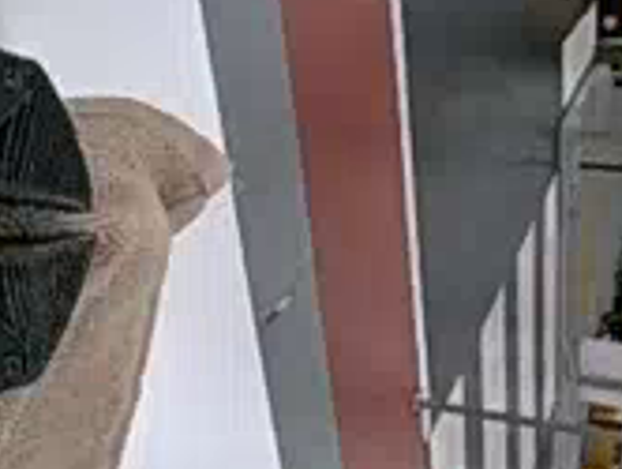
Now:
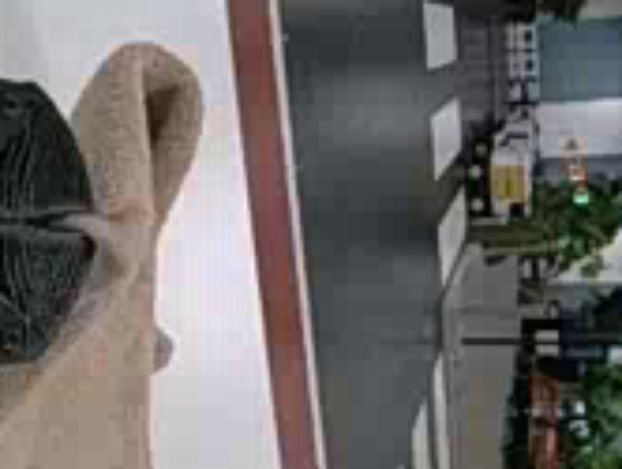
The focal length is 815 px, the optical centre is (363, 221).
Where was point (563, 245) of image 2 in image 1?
out of view
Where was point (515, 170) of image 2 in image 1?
out of view
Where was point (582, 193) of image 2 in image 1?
out of view
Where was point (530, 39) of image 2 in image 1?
out of view
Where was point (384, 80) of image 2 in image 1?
out of view
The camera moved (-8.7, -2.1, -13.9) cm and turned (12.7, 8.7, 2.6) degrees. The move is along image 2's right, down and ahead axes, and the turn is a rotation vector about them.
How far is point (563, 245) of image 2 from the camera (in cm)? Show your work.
Match in image 1: out of view, so can't triangulate
Depth ≈ 906.9 cm
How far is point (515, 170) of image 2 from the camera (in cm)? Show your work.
Match in image 1: out of view, so can't triangulate
Depth ≈ 878.1 cm
